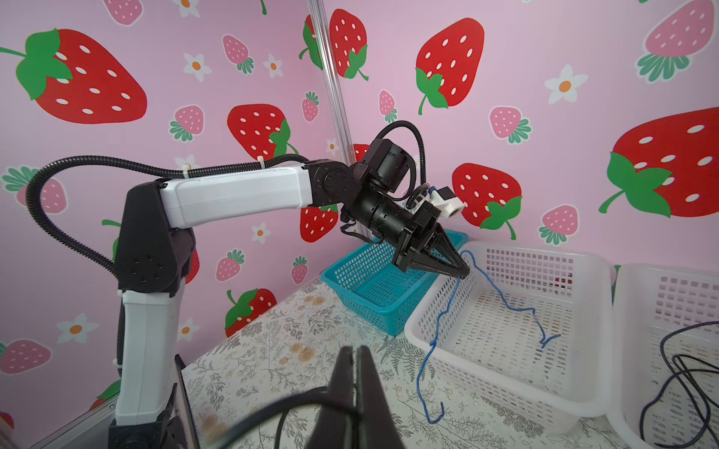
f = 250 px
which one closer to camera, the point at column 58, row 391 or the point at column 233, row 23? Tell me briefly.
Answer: The point at column 58, row 391, I think.
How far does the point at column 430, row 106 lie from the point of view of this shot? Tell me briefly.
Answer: That's 694 mm.
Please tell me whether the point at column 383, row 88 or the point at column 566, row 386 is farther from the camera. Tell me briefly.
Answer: I'd go with the point at column 383, row 88.
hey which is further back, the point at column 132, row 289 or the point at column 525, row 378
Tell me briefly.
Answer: The point at column 525, row 378 is more distant.
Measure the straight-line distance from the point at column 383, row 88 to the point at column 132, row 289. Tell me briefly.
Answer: That's roughly 752 mm.
